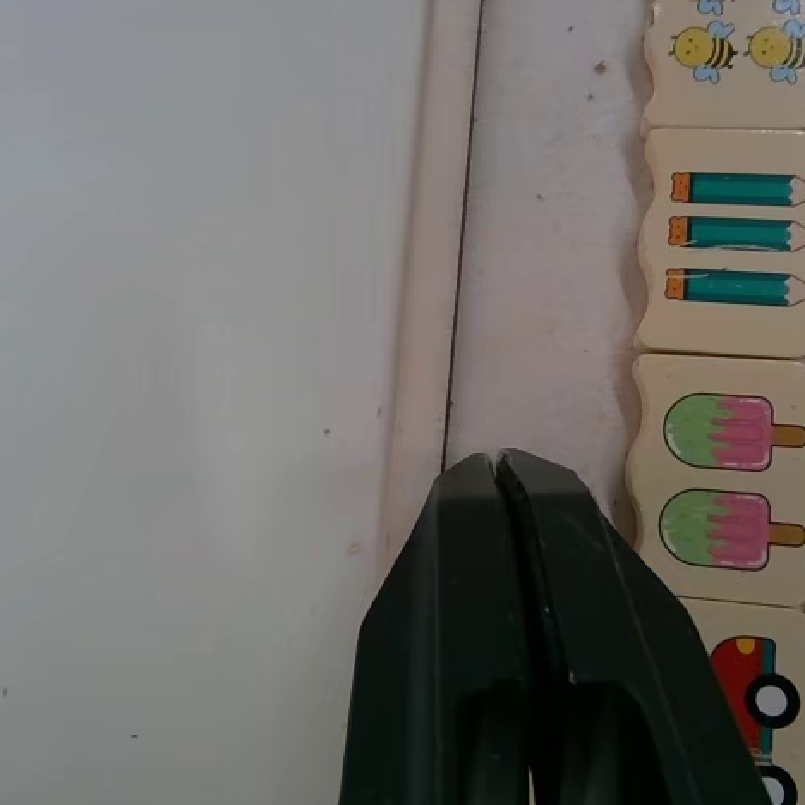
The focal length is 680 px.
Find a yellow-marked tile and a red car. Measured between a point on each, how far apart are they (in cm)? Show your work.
Yellow-marked tile: at (735, 241), depth ≈ 10.1 cm
Red car: at (762, 696), depth ≈ 9.2 cm
Gap in the image plane ≈ 6.5 cm
Depth gap = 10.1 − 9.2 = 0.9 cm
Straight-line distance = √(gap in the image plane² + depth gap²) = √(6.5² + 0.9²) = 6.6 cm
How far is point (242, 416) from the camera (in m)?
0.113
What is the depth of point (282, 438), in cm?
11.1
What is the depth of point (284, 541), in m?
0.109
